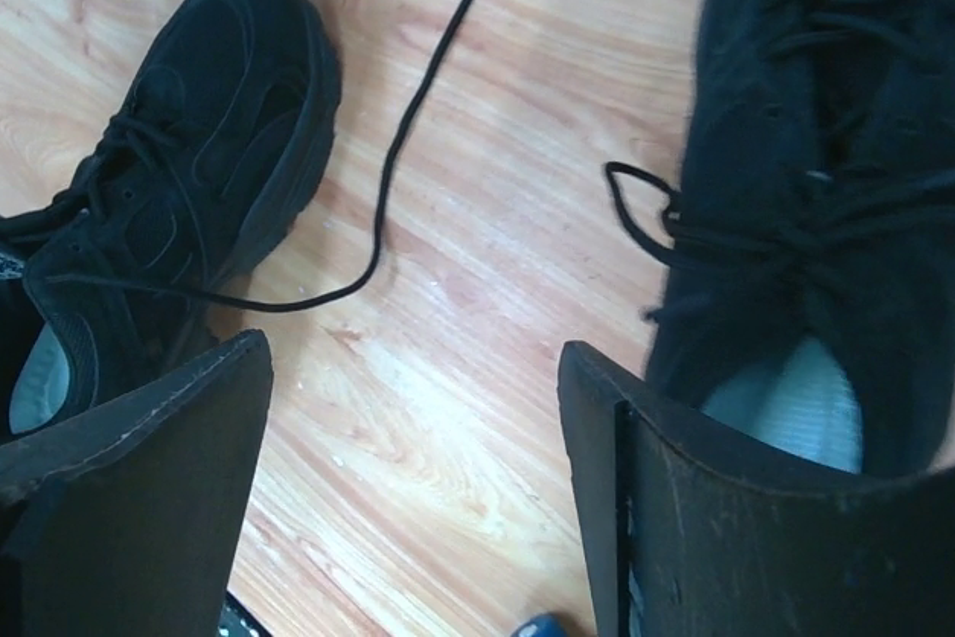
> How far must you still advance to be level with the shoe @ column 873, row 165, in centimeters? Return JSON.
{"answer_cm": 3.6}
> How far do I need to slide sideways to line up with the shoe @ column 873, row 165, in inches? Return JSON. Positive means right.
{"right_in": 4.3}
